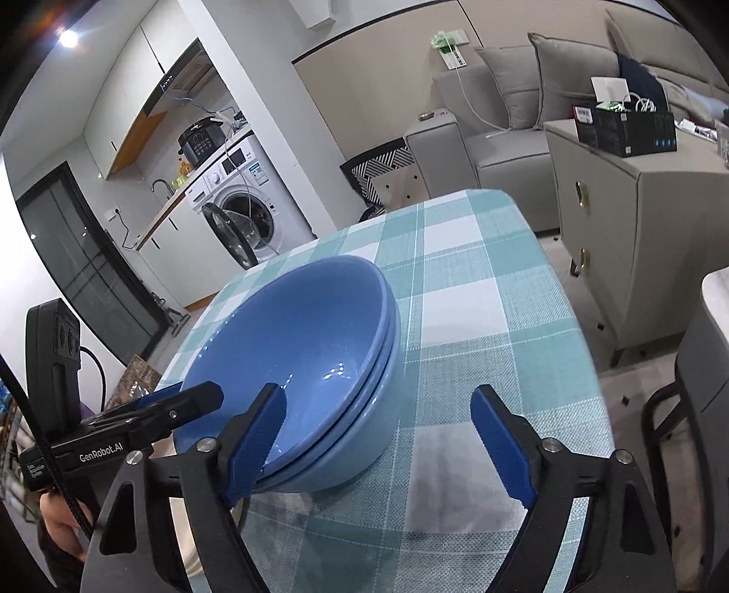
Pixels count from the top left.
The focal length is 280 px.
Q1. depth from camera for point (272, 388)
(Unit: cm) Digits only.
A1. 10.0

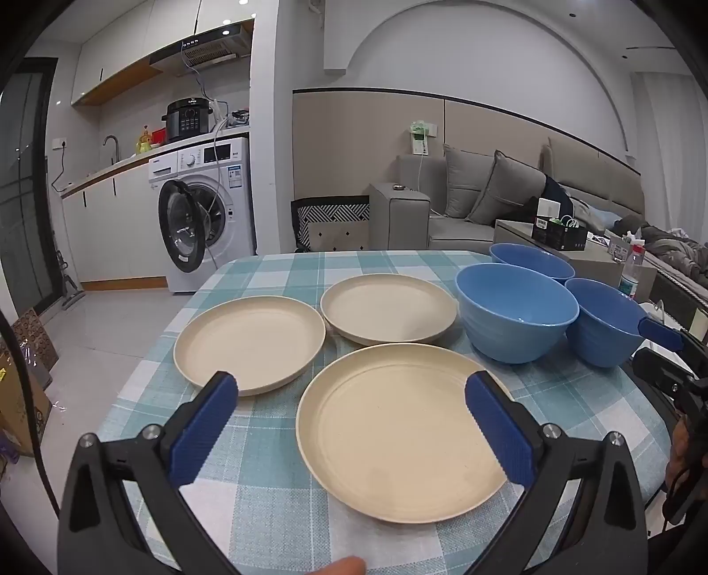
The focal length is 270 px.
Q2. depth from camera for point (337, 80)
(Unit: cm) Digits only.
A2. 143.3

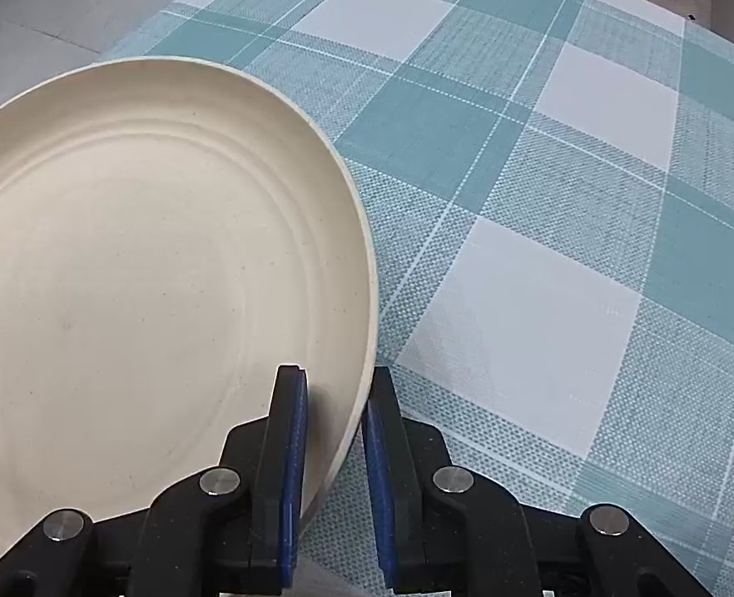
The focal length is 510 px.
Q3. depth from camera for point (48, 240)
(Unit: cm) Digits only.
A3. 15.8

